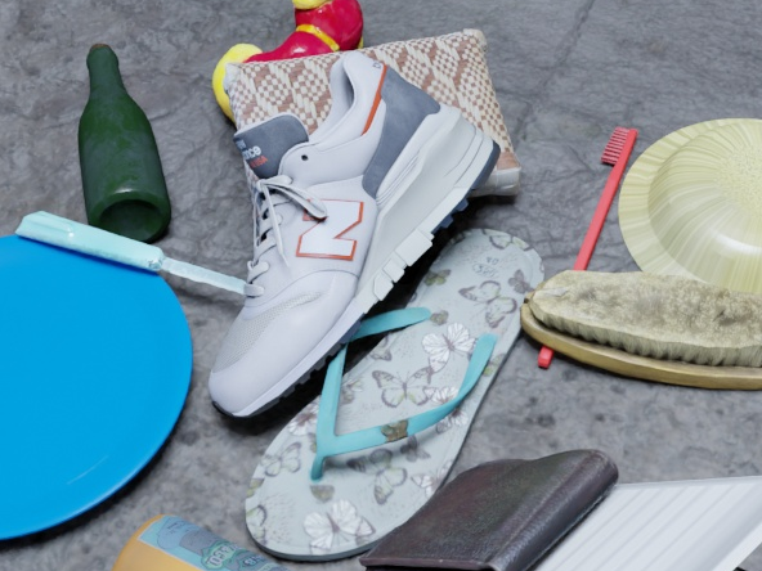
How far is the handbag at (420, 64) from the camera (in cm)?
79.9
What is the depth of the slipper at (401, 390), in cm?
71.1
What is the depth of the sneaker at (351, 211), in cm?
71.0
